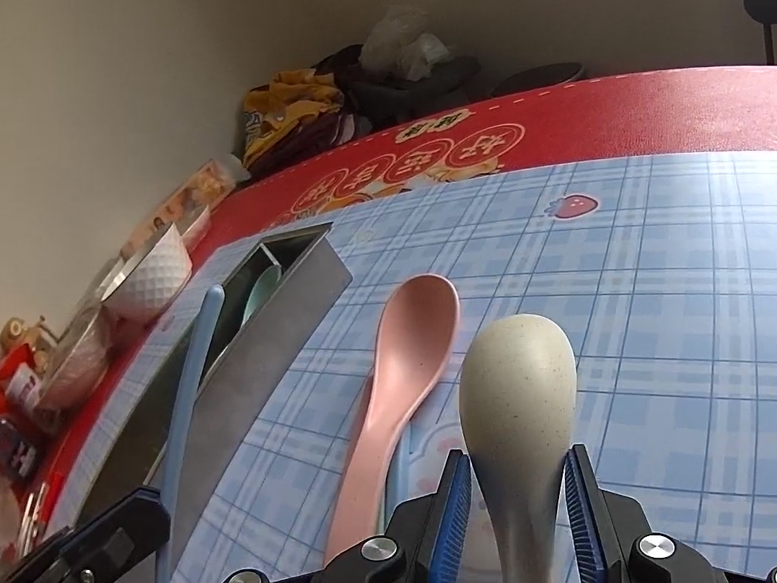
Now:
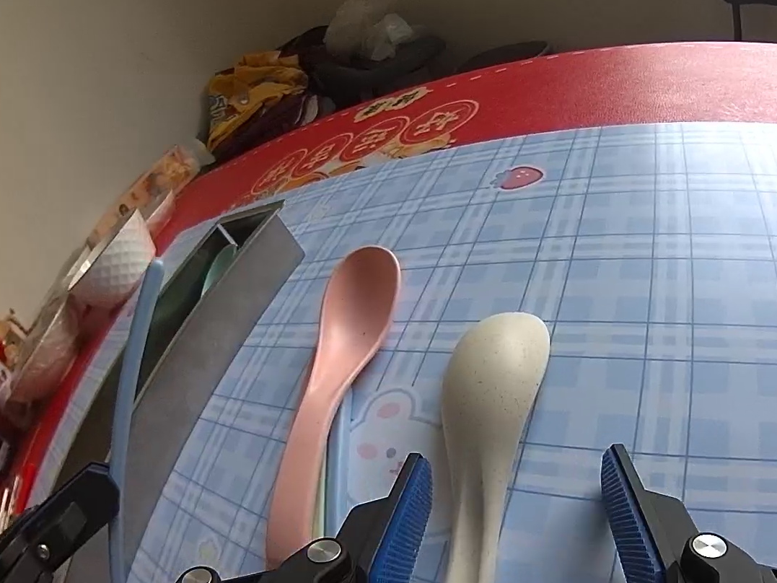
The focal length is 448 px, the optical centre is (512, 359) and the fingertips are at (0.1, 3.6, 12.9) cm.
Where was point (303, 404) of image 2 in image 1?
[361, 437]
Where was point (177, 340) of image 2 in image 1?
[221, 361]
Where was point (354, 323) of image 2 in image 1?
[412, 354]
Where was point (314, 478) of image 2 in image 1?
[374, 512]
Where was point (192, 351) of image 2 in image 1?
[237, 374]
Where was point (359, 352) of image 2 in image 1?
[418, 384]
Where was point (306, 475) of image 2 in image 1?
[366, 509]
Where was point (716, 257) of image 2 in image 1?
[776, 293]
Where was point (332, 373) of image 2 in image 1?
[391, 405]
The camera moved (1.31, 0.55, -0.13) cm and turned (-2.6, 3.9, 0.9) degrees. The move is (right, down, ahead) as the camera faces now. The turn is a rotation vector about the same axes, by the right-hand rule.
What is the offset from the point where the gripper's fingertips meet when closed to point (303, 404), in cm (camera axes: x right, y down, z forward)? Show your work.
Match in image 1: (361, 437)
Lens distortion: too large to triangulate
Depth ≈ 15.5 cm
Right of the camera ≈ -7.9 cm
Down from the camera ≈ 1.7 cm
Offset = (right, down, depth) - fingertips = (-7.9, 1.7, 15.5) - (0.1, 3.6, 12.9) = (-8.0, -1.9, 2.6) cm
Between the fingers? no
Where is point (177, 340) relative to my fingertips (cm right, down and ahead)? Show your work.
Match in image 1: (221, 361)
Lens distortion: too large to triangulate
Depth ≈ 18.5 cm
Right of the camera ≈ -17.5 cm
Down from the camera ≈ -1.0 cm
Offset = (right, down, depth) - fingertips = (-17.5, -1.0, 18.5) - (0.1, 3.6, 12.9) = (-17.6, -4.6, 5.6) cm
Between the fingers? no
